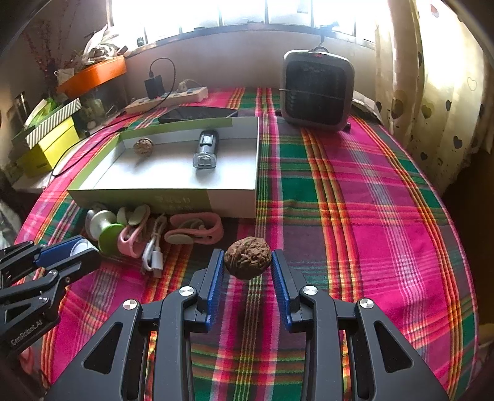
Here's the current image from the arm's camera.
the brown walnut/the grey space heater closer to camera: brown walnut
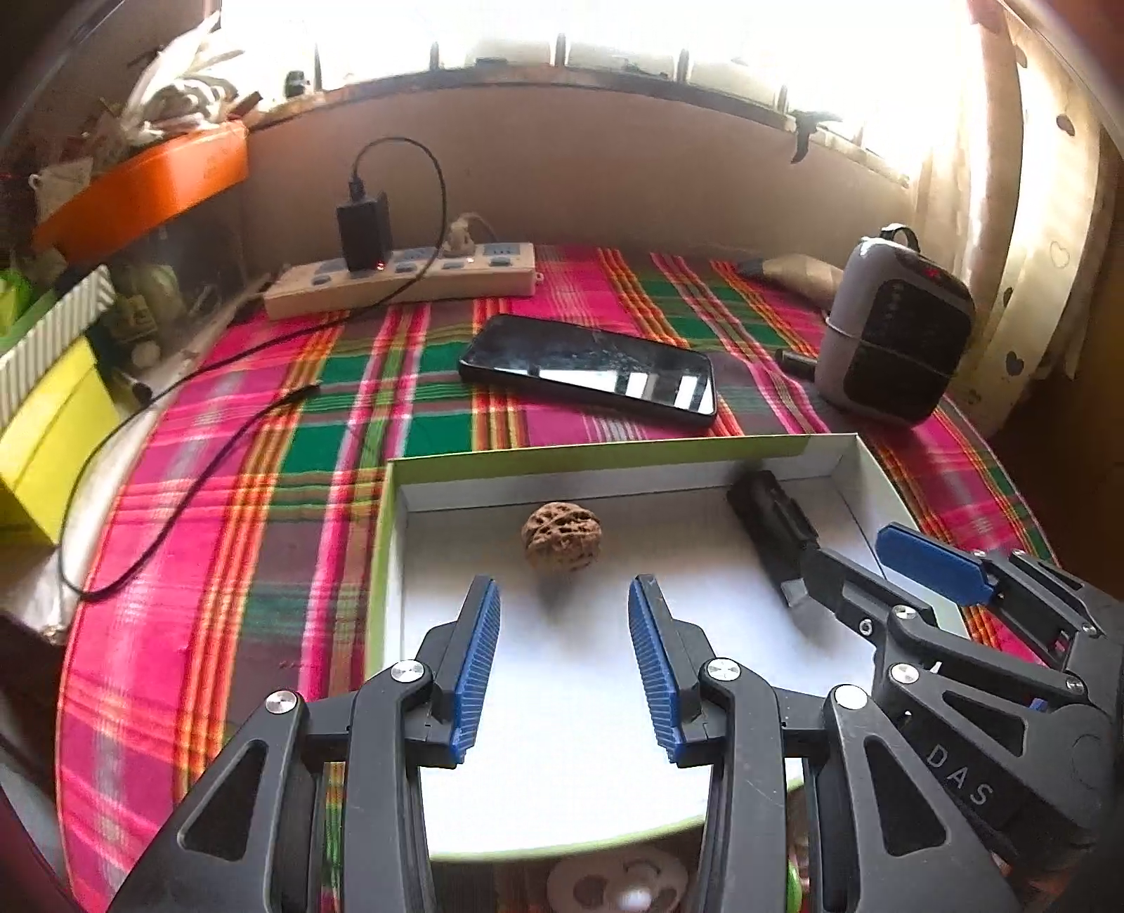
the black phone/the brown walnut closer to camera: brown walnut
